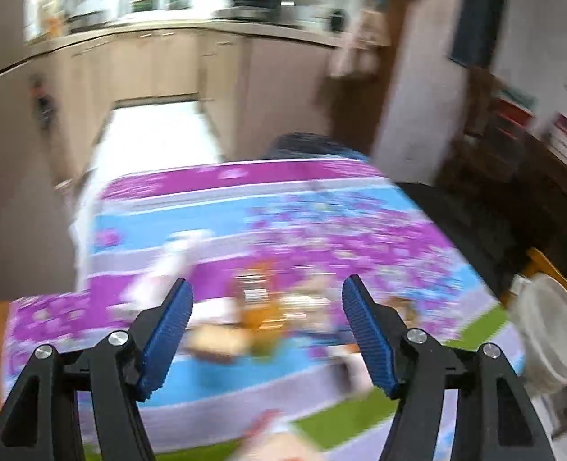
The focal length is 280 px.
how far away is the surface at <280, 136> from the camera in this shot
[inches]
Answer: Depth: 51.6in.
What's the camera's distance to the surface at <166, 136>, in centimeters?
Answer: Maybe 172.0cm.
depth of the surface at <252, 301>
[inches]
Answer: That's 10.1in.
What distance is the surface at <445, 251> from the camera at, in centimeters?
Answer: Somewhere near 43.6cm.
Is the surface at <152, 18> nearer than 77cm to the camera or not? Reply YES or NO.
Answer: NO
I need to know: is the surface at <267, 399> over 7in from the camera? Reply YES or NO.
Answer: YES
